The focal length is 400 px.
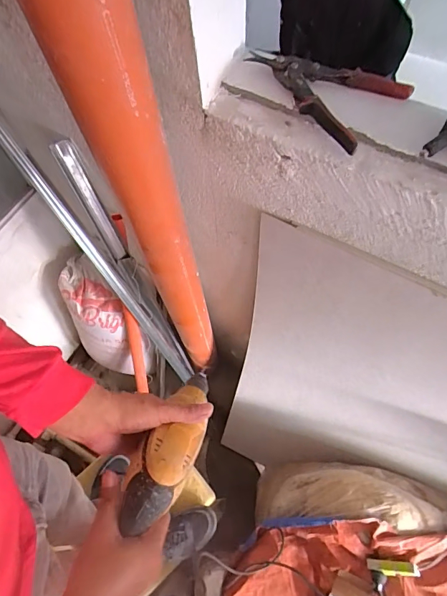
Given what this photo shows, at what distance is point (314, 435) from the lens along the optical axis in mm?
1347

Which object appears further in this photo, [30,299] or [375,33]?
[30,299]

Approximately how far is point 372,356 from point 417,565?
0.549 metres

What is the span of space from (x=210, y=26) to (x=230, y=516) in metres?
1.638

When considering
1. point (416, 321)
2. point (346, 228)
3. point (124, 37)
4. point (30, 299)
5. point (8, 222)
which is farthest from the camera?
point (30, 299)

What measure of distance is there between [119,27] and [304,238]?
1.423 ft

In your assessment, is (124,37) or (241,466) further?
(241,466)

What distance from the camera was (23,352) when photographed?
1.239ft

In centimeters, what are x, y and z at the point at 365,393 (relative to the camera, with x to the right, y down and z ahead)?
(37.7, 25.3, 105.8)

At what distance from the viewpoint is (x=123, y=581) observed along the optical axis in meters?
0.361

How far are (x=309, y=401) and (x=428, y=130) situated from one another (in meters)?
0.883

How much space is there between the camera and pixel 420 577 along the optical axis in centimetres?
97.2

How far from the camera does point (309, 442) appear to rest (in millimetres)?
1381

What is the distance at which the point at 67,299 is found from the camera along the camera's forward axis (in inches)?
52.89

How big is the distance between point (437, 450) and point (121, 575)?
0.959 metres

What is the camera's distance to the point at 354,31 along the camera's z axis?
1112mm

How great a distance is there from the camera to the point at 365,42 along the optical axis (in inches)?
46.70

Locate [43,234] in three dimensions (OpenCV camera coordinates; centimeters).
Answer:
(-60.0, -21.1, 132.9)

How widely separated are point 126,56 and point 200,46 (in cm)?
60.1

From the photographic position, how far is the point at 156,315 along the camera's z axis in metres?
1.259

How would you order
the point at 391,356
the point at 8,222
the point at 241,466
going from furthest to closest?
the point at 241,466
the point at 8,222
the point at 391,356

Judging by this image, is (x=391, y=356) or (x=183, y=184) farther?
(x=391, y=356)

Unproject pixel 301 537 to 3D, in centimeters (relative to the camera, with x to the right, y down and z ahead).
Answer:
(21.5, 66.3, 110.3)
